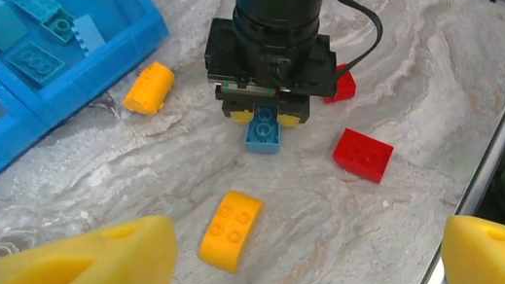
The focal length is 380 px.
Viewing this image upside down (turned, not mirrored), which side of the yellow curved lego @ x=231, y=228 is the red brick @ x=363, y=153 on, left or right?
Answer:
Left
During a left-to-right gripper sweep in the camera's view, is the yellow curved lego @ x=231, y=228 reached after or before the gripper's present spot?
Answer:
Before
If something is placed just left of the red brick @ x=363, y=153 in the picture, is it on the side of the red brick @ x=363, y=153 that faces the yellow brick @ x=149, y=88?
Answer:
Yes
